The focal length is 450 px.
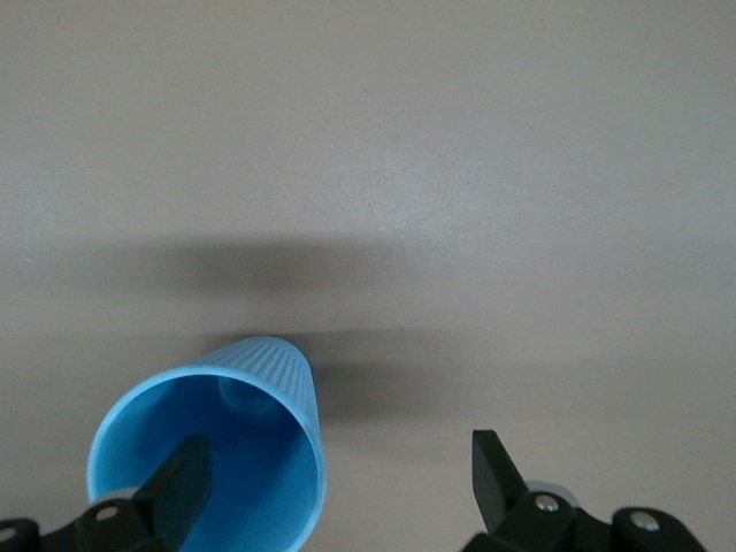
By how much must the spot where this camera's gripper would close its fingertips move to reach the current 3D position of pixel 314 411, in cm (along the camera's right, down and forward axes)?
(-1.4, -0.1, 3.1)

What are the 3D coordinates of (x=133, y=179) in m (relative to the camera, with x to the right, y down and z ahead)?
(-0.132, -0.054, 0.246)

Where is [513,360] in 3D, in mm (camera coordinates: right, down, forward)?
(85, 49, 265)

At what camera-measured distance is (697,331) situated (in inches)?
10.50

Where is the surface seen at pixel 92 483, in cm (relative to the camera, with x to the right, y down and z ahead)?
(-8.9, 6.6, 14.1)

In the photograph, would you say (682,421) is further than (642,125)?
Yes

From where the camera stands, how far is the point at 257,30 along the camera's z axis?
9.43 inches

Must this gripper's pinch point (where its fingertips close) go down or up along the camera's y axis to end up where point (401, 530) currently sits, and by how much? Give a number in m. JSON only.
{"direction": "down", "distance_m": 0.097}

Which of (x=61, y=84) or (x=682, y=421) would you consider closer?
(x=61, y=84)

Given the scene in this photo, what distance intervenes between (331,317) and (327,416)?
0.060 meters

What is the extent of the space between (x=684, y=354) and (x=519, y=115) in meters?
0.176

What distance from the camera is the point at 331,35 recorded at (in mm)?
241

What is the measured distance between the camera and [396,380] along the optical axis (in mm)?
263

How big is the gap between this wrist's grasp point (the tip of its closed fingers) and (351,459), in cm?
11.5

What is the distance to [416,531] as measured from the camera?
274mm

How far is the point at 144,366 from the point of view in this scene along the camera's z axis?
25.7 cm

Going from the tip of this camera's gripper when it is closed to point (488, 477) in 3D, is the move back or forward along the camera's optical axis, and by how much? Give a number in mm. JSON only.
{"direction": "back", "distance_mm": 38}

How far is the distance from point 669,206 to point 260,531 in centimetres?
27.2

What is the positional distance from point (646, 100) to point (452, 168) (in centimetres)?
11.7

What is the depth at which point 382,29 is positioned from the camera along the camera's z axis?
0.242m

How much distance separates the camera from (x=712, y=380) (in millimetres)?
271

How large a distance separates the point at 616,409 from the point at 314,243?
0.687 feet

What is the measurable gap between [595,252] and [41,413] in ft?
1.105

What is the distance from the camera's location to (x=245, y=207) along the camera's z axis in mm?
249

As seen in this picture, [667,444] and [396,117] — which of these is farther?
[667,444]
